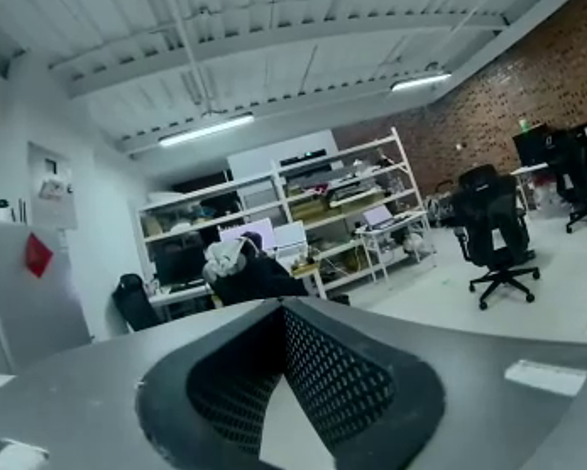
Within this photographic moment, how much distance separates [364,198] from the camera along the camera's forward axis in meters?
3.47

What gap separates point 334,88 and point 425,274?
2.90 metres

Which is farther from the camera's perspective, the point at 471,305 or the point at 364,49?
the point at 364,49

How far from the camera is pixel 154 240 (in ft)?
10.54

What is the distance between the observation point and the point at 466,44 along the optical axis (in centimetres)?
290.5

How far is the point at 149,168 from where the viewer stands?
3.50 meters

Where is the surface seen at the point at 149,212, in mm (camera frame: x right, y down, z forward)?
(-1947, -237, 3186)

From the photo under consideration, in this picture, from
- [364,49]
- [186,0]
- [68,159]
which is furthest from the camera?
[364,49]

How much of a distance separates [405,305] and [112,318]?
2661 millimetres

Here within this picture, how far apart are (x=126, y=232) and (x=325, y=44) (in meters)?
3.23

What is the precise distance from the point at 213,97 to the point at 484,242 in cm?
315.7

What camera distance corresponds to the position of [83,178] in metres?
1.74

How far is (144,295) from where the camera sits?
2.21 metres

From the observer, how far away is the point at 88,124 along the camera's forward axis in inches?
72.91

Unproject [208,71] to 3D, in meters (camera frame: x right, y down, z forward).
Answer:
(-0.864, -1.633, 2.146)

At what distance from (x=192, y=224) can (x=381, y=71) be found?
3.60m

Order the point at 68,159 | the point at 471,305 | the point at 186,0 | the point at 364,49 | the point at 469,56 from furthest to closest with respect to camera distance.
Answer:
the point at 469,56, the point at 364,49, the point at 471,305, the point at 68,159, the point at 186,0

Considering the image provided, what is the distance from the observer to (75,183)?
1.61 metres

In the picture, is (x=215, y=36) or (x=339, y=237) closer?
(x=215, y=36)

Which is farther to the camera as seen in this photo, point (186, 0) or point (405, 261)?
point (405, 261)

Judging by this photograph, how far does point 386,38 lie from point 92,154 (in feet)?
11.48

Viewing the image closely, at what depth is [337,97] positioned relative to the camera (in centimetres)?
345.8

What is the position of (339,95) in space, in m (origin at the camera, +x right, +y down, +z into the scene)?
(0.736, -2.079, 3.460)
